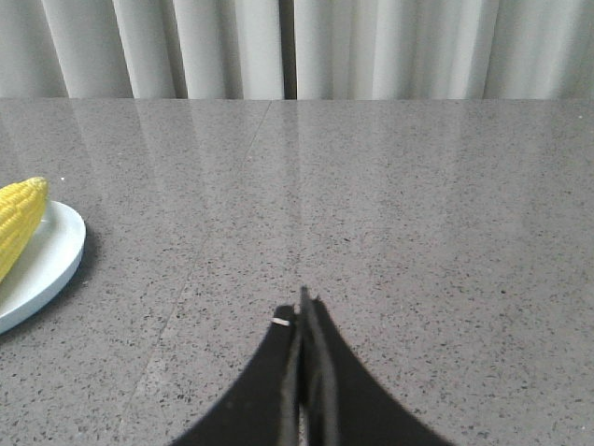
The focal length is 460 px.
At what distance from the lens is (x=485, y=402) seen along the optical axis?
26.4 cm

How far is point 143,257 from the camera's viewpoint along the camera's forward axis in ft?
1.263

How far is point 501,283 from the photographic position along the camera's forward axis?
0.343m

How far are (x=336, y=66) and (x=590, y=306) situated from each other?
498mm

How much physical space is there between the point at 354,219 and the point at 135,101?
0.456 m

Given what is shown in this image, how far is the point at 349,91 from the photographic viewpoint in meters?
0.713

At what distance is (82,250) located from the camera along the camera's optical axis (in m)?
0.367

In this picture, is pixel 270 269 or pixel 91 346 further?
pixel 270 269

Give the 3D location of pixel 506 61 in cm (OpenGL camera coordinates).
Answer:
(30.2, 23.3, -66.4)

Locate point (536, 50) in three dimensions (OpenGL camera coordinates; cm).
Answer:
(33.2, 24.0, -64.1)

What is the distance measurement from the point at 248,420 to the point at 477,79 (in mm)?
705

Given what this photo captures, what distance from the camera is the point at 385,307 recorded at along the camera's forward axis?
0.327m

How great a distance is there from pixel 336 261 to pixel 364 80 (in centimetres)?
41.0

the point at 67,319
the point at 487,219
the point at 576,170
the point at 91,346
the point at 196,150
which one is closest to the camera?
the point at 91,346

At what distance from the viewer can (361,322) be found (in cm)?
31.6

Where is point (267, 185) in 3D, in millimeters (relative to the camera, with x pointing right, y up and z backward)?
(-31, 39, -479)

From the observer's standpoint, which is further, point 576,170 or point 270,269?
point 576,170

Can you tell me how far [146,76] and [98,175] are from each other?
0.898ft

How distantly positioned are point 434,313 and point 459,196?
16.5 centimetres

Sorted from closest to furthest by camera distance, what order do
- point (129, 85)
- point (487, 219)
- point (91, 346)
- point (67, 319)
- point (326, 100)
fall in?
point (91, 346), point (67, 319), point (487, 219), point (326, 100), point (129, 85)

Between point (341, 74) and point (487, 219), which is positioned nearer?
point (487, 219)

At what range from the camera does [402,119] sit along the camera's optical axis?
615mm

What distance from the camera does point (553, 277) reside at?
34.8 centimetres
